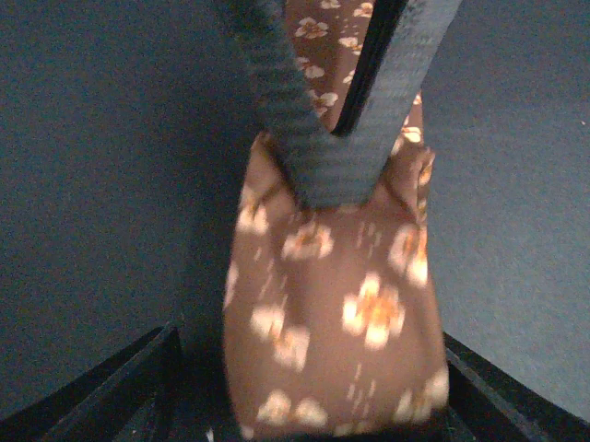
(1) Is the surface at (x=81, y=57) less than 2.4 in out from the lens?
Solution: Nope.
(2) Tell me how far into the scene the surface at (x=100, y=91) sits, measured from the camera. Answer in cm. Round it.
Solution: About 13 cm from the camera.
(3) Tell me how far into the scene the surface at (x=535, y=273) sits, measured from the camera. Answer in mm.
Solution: Close to 104 mm.
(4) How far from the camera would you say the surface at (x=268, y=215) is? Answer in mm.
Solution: Close to 79 mm.
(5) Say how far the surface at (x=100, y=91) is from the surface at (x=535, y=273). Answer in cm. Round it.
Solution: They're about 16 cm apart.
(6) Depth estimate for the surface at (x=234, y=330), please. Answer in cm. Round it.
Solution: That's 7 cm.
